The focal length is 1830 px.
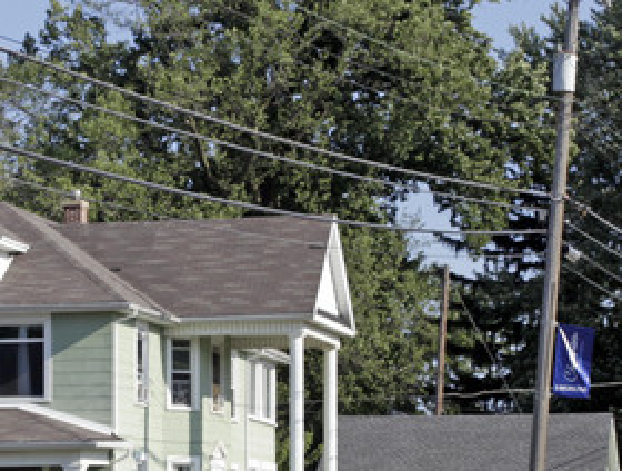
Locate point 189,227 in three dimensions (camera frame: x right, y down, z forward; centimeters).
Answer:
(-302, -20, 4573)

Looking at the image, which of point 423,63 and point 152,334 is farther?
point 423,63

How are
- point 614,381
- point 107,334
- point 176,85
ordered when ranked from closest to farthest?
point 107,334, point 176,85, point 614,381

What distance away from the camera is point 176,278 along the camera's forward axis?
43283 millimetres

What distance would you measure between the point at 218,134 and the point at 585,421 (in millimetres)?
15407

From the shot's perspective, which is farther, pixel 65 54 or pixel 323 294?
pixel 65 54

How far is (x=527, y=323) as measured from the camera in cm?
7482

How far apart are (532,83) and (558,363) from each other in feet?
94.3

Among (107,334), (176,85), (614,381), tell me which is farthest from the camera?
(614,381)

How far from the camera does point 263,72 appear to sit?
62.1 meters

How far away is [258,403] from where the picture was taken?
48192mm

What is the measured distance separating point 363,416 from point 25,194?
13886mm

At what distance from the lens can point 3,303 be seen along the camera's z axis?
38753mm

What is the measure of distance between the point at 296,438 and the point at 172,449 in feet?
9.89

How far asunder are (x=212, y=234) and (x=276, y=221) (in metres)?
1.91

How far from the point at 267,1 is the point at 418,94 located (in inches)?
242

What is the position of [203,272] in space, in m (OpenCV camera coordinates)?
(-2.56, 0.87, 43.50)

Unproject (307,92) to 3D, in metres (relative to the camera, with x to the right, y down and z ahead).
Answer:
(-0.13, -4.83, 62.36)

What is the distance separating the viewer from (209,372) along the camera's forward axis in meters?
43.3

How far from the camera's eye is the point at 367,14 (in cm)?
6159

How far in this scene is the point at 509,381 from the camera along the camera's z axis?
7537cm

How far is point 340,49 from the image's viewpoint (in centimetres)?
6400

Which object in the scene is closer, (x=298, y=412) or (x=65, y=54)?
(x=298, y=412)
